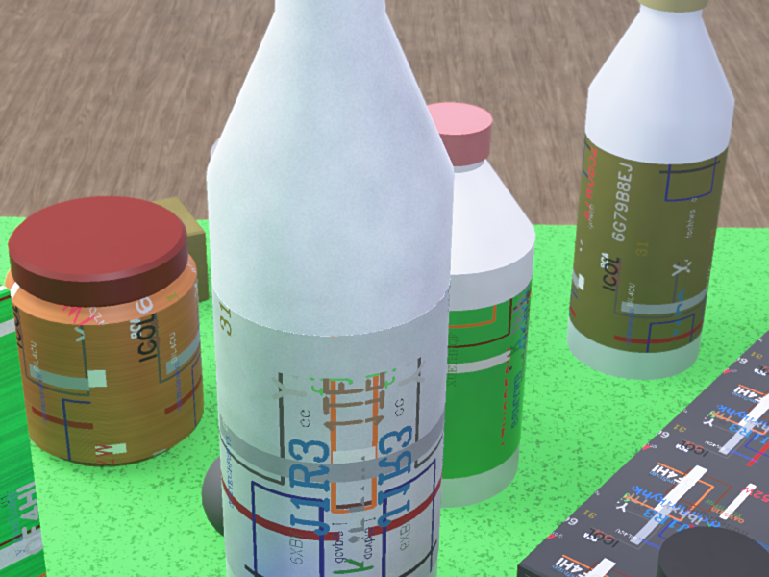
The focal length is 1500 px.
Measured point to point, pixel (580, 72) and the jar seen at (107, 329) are 264.3 cm apart.
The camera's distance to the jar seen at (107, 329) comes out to 59.6 cm.
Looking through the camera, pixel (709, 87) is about 64.0 cm away.
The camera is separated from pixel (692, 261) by 67.4 cm.
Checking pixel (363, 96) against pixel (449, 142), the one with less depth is pixel (363, 96).
